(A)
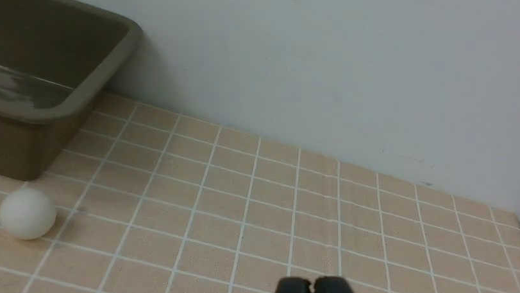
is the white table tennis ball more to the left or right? Left.
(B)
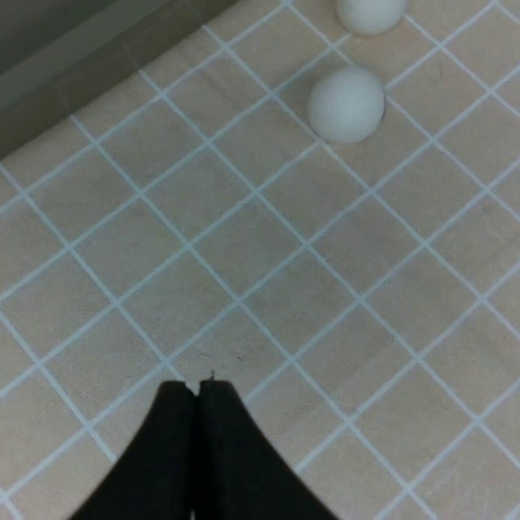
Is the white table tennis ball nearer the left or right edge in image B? Right.
